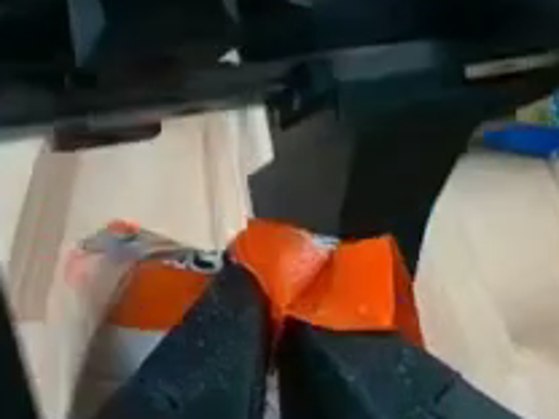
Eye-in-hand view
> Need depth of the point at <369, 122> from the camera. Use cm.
The camera is 13.2 cm from the point at <369, 122>.
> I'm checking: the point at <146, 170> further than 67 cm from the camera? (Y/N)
N.
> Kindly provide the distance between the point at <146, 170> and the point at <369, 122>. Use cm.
I get 24.4 cm.
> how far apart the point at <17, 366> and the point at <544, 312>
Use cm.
Somewhere around 22.9 cm.
